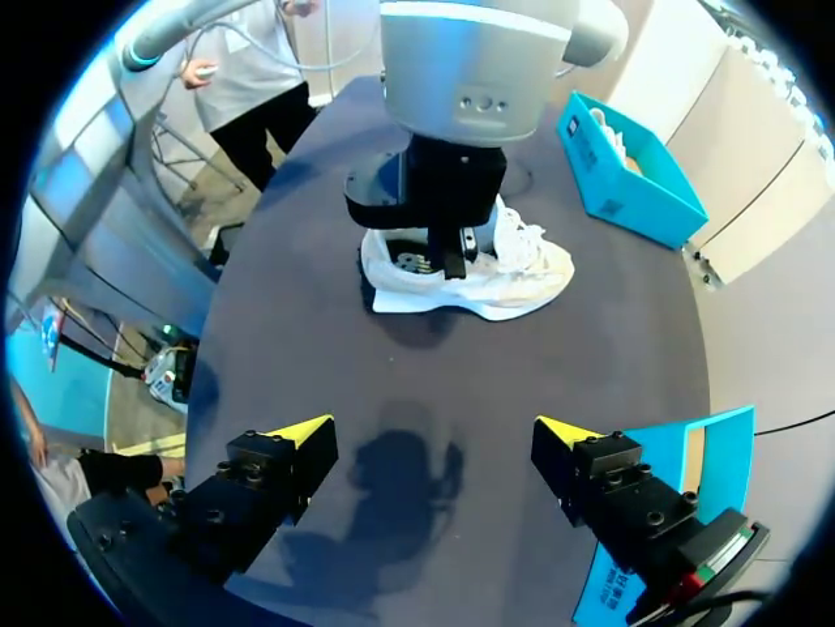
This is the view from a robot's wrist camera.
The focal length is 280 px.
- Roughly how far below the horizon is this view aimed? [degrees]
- 69 deg.
